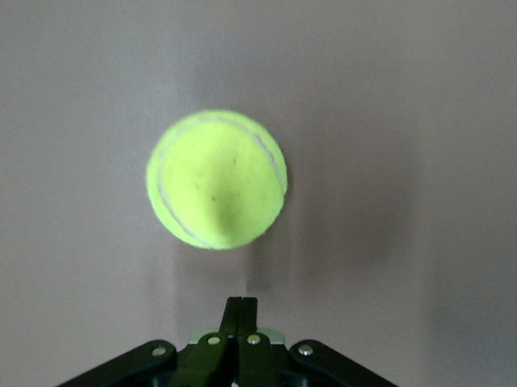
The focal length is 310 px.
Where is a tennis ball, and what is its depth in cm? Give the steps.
Position in the image: (218, 171)
Opposite edges: (216, 110), (216, 248)
Size in pixels = 248 − 110 = 138 px
Physical size ≈ 6.1 cm
Depth = focal length × physical size / size in pixels = 310 × 6.1 / 138 = 13.7 cm
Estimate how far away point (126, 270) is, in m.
0.183
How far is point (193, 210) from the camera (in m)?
0.129
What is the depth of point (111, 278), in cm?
18.3
